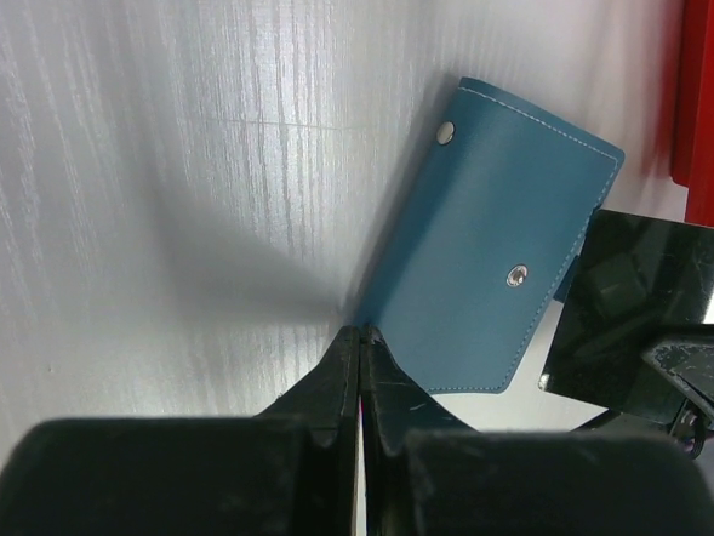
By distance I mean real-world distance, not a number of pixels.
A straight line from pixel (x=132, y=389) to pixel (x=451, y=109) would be 11.6 centimeters long.
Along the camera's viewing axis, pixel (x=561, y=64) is 15.4 centimeters out.
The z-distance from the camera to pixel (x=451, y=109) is 13.4 centimeters.
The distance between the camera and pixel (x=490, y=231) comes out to 14.9 centimeters.
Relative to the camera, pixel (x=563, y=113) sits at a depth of 16.5 centimeters.
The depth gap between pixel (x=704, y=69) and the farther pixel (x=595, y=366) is 2.9 centimeters.
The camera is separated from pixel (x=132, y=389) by 12.5 centimeters.
